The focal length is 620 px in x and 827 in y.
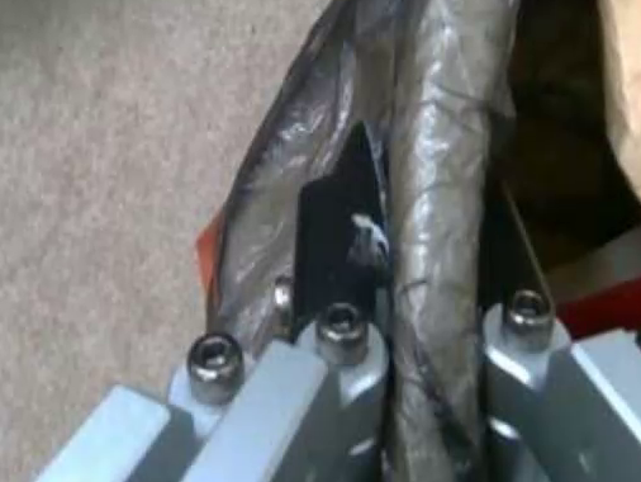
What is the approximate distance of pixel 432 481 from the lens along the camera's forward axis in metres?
0.096

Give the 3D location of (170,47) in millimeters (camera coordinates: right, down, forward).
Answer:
(-106, -102, 427)

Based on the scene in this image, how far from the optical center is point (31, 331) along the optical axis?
39.6cm

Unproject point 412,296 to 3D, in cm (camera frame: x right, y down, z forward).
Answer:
(1.4, 0.6, 9.9)

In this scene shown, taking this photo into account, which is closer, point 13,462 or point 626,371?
point 626,371

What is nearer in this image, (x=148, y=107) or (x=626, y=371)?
(x=626, y=371)

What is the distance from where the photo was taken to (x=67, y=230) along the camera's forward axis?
40.7cm

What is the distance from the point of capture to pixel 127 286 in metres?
0.403

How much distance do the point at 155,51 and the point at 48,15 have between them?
80 millimetres

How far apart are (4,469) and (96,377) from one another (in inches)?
2.65

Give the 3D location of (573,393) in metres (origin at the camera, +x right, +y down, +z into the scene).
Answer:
(0.035, 0.016, 0.086)

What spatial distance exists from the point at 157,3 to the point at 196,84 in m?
0.055

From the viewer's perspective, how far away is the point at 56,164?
414 mm

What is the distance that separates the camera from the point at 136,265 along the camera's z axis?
0.406 meters

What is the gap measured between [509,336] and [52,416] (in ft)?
1.172

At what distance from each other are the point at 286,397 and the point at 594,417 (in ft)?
0.132

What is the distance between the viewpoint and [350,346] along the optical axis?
96 mm

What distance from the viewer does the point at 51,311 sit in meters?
0.399

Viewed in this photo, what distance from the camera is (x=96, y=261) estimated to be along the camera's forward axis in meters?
0.405

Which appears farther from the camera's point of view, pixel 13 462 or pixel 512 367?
pixel 13 462

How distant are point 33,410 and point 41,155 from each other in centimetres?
12.6
